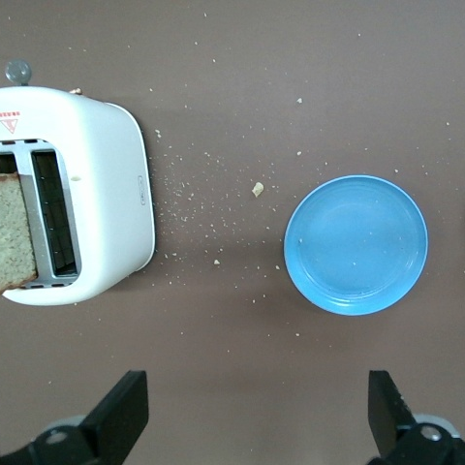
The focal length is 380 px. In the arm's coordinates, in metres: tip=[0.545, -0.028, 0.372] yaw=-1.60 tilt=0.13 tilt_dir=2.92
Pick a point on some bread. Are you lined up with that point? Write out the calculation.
Bread: pixel (3, 263)
Where the gripper would land: (282, 222)
Offset right in the image ≈ -0.254 m
Offset up in the image ≈ 0.002 m
Image right, in the arm's axes = (cos(yaw), sin(yaw)) = (cos(-1.60), sin(-1.60)) = (-0.029, -1.000)
Image up, in the arm's axes = (-sin(yaw), cos(yaw)) = (1.000, -0.029)
Move = offset right * image right + offset up * image up = -0.254 * (-0.029, -1.000) + 0.002 * (1.000, -0.029) = (0.009, 0.254) m
New position = tip + move = (0.545, -0.028) + (0.009, 0.254) = (0.554, 0.226) m
Length of the move = sqrt(0.009^2 + 0.254^2) = 0.254 m
Lined up (within 0.02 m)? 0.254 >= 0.02, so no
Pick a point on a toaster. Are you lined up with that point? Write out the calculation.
Toaster: pixel (74, 147)
Where the gripper would land: (282, 222)
Offset right in the image ≈ -0.194 m
Offset up in the image ≈ 0.106 m
Image right, in the arm's axes = (cos(yaw), sin(yaw)) = (cos(-1.60), sin(-1.60)) = (-0.029, -1.000)
Image up, in the arm's axes = (-sin(yaw), cos(yaw)) = (1.000, -0.029)
Move = offset right * image right + offset up * image up = -0.194 * (-0.029, -1.000) + 0.106 * (1.000, -0.029) = (0.112, 0.191) m
New position = tip + move = (0.545, -0.028) + (0.112, 0.191) = (0.657, 0.163) m
Length of the move = sqrt(0.112^2 + 0.191^2) = 0.221 m
Lined up (within 0.02 m)? 0.221 >= 0.02, so no
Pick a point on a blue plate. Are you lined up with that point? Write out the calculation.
Blue plate: pixel (356, 239)
Where the gripper would land: (282, 222)
Offset right in the image ≈ 0.103 m
Offset up in the image ≈ -0.026 m
Image right, in the arm's axes = (cos(yaw), sin(yaw)) = (cos(-1.60), sin(-1.60)) = (-0.029, -1.000)
Image up, in the arm's axes = (-sin(yaw), cos(yaw)) = (1.000, -0.029)
Move = offset right * image right + offset up * image up = 0.103 * (-0.029, -1.000) + (-0.026) * (1.000, -0.029) = (-0.029, -0.102) m
New position = tip + move = (0.545, -0.028) + (-0.029, -0.102) = (0.516, -0.130) m
Length of the move = sqrt((-0.029)^2 + (-0.102)^2) = 0.106 m
Lined up (within 0.02 m)? 0.106 >= 0.02, so no
